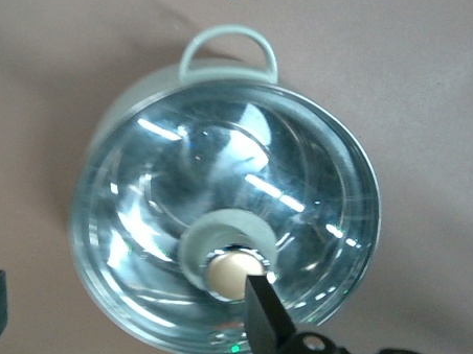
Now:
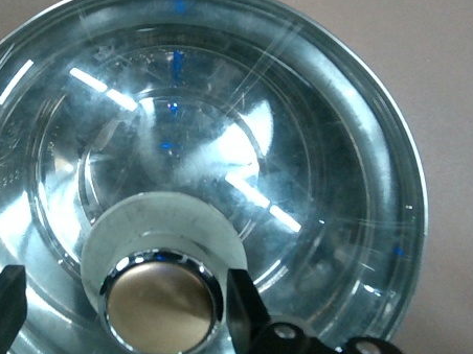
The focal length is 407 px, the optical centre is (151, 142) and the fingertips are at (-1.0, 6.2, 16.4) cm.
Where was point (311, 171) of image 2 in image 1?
[304, 167]
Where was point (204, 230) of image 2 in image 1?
[252, 229]
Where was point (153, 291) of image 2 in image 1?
[232, 267]
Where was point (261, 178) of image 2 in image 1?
[270, 178]
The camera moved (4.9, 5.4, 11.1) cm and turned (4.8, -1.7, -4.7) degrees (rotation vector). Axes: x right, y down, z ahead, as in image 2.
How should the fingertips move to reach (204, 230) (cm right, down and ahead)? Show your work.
Same point in image 1: (252, 229)
Lens distortion: small
Corrected for the turn = (252, 229) rotated by (-4.8, 1.7, 4.7) degrees = (258, 275)
Disparity in x = 258 - 204 = 54 px
Pixels from centre = 258 - 151 = 107 px
Depth = (focal length × move right - pixels from centre × move ahead) / disparity = (407 × 4.9 - 107 × 11.1) / 54 = (1994.3 - 1187.7) / 54 = 806.6 / 54 = 14.9 cm
Right of the camera = (x - centre x) × depth / focal length = (204 - 151) × 14.9 / 407 = 1.9 cm
Down from the camera = (y - centre y) × depth / focal length = (230 - 142) × 14.9 / 407 = 3.2 cm
Offset = (right, down, depth) - fingertips = (1.9, 3.2, 14.9) - (-1.0, 6.2, 16.4) = (2.9, -3.0, -1.5) cm
If I closed now, would that point be between the fingertips? no
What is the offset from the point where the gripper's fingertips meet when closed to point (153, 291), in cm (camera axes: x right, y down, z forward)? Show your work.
Same point in image 1: (232, 267)
Lens distortion: small
Corrected for the turn = (232, 267) rotated by (-4.8, 1.7, 4.7) degrees = (235, 313)
Disparity in x = 235 - 153 = 82 px
Pixels from centre = 235 - 151 = 84 px
Depth = (focal length × move right - pixels from centre × move ahead) / disparity = (407 × 4.9 - 84 × 11.1) / 82 = (1994.3 - 932.4) / 82 = 1061.9 / 82 = 13.0 cm
Right of the camera = (x - centre x) × depth / focal length = (153 - 151) × 13.0 / 407 = 0.1 cm
Down from the camera = (y - centre y) × depth / focal length = (291 - 142) × 13.0 / 407 = 4.8 cm
Offset = (right, down, depth) - fingertips = (0.1, 4.8, 13.0) - (-1.0, 6.2, 16.4) = (1.1, -1.4, -3.4) cm
If I closed now, would that point be between the fingertips? maybe
